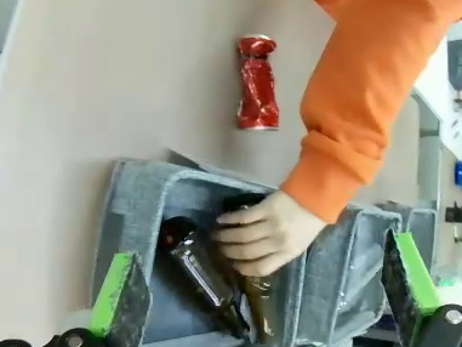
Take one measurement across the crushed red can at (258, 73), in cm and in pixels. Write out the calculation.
Real size ~ 12.1 cm
Opposite edges: (258, 35), (258, 129)
Size in the image = 129 - 35 = 94 px
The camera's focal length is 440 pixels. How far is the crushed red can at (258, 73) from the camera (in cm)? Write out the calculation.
Distance from the camera = focal length * real size / size in the image = 440 * 12.1 / 94 = 56.6 cm
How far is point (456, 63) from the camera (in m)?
2.10
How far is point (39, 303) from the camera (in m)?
0.35
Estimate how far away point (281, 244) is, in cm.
46.9
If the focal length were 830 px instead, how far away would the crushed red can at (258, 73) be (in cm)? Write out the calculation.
Distance from the camera = focal length * real size / size in the image = 830 * 12.1 / 94 = 106.8 cm
